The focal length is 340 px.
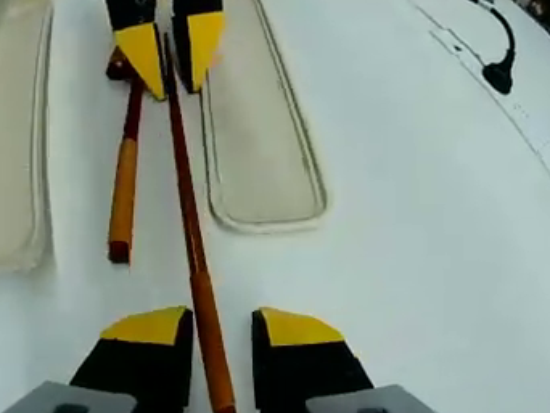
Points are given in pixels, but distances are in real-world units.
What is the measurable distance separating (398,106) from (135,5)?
0.574ft

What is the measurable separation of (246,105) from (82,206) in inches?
4.08

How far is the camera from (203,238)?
14.1 cm

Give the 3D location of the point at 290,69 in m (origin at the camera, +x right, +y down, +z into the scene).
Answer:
(0.011, -0.087, 0.206)

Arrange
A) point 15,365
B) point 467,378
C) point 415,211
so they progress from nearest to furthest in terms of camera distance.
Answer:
point 15,365
point 467,378
point 415,211

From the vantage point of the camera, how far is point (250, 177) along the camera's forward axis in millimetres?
161

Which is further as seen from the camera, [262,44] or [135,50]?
[262,44]

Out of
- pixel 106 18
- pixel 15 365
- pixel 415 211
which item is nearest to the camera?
pixel 15 365

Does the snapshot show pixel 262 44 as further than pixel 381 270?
Yes

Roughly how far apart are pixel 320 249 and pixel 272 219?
2.6 cm

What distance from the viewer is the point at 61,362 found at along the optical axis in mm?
101

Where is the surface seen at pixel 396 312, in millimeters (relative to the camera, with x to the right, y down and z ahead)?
(56, 49, 143)

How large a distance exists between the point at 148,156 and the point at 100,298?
72 mm

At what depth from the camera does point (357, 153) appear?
184mm

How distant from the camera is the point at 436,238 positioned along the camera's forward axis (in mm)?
167

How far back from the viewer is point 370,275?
0.149m

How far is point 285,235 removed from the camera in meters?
0.150

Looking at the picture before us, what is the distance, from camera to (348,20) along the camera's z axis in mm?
265

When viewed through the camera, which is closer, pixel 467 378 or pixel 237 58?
pixel 467 378

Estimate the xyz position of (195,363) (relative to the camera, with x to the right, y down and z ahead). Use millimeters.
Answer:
(-27, 60, 115)

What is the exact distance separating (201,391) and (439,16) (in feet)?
1.428

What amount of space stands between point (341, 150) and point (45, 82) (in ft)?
0.595

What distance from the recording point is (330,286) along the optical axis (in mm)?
142
